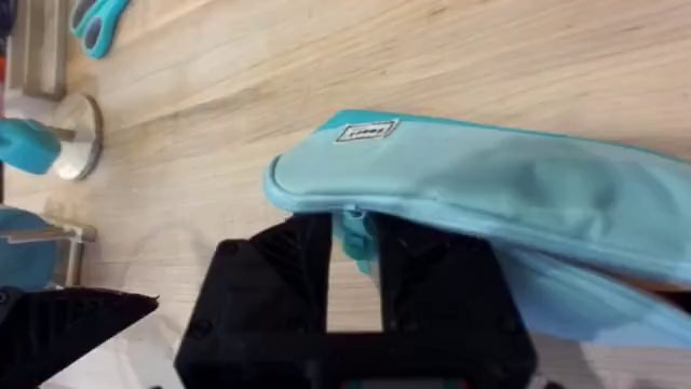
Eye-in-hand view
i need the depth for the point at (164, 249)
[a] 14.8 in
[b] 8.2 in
[a] 14.8 in
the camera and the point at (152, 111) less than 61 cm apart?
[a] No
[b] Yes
[b] Yes
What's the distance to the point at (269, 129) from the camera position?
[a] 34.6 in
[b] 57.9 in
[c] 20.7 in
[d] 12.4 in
[d] 12.4 in
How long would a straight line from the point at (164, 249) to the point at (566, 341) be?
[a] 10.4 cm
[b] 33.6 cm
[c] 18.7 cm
[b] 33.6 cm
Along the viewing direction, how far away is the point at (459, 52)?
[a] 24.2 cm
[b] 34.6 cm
[a] 24.2 cm
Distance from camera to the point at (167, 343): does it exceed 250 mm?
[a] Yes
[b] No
[a] Yes
